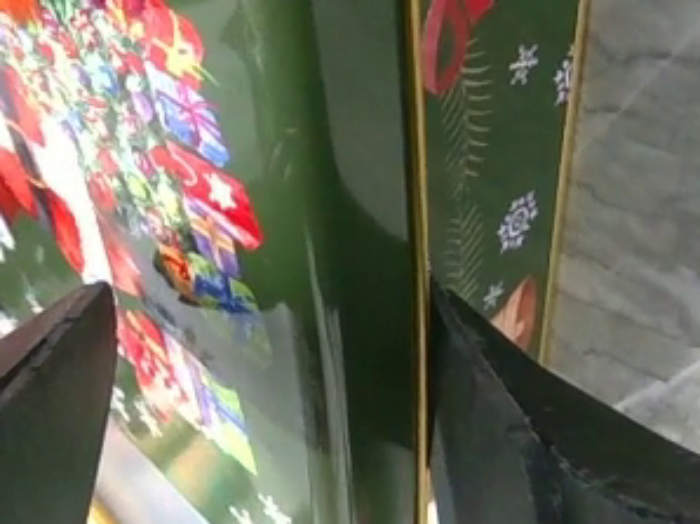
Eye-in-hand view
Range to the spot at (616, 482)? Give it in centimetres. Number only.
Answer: 8
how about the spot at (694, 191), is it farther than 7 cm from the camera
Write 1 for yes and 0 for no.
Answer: 1
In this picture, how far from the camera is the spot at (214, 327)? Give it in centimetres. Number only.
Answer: 14
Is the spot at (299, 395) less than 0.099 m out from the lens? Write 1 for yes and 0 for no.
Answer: 0
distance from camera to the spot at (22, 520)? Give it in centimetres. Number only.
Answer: 10
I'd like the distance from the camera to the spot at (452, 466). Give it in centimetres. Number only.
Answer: 12
